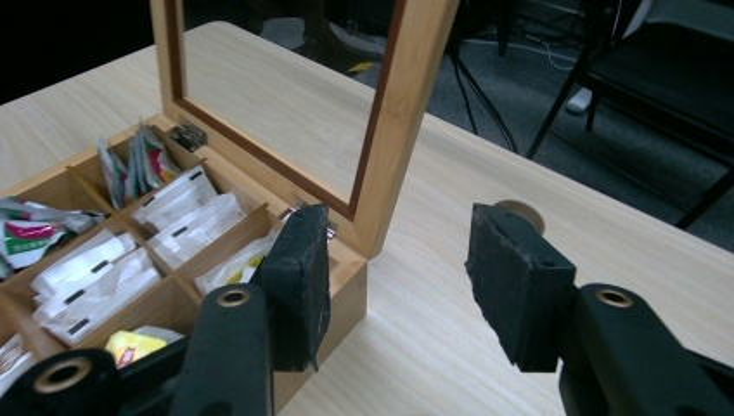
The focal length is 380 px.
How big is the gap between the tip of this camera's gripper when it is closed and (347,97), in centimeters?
11.7

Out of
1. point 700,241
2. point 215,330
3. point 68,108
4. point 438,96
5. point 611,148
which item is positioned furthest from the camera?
point 438,96

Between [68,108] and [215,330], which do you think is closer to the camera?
[215,330]

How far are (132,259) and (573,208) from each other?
1.195 feet

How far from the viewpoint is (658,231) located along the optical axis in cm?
33.8

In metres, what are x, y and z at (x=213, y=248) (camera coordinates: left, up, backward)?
(0.094, -0.025, -0.232)

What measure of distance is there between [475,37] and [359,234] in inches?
78.14

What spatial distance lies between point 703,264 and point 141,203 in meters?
0.445

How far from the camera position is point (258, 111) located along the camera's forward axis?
0.824 ft

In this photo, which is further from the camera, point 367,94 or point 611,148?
point 611,148

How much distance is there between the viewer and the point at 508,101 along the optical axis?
5.106ft

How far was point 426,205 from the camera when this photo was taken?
35.4cm

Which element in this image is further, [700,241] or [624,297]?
[700,241]

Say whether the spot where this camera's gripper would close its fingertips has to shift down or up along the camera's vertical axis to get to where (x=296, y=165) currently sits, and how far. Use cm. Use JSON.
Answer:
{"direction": "up", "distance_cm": 3.4}

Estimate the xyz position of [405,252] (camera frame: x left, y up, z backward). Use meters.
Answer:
(-0.034, -0.038, -0.320)

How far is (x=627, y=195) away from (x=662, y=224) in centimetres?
106.7

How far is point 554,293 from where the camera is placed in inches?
2.61

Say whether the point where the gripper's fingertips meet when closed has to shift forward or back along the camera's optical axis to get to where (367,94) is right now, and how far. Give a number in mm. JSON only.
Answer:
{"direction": "forward", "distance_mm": 85}

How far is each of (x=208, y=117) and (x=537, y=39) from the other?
2040mm

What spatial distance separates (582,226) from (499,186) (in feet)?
0.268

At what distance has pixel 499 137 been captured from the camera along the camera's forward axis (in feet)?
4.597

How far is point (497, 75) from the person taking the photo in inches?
66.43

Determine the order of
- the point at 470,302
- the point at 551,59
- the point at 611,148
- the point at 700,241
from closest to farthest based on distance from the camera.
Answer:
the point at 470,302 → the point at 700,241 → the point at 611,148 → the point at 551,59

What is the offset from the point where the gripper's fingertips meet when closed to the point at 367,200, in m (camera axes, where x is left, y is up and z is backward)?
(0.008, 0.011, -0.099)

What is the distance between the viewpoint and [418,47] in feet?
0.530

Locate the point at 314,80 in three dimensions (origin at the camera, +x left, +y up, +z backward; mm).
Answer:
(30, 73, -216)

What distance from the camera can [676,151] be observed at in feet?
4.486
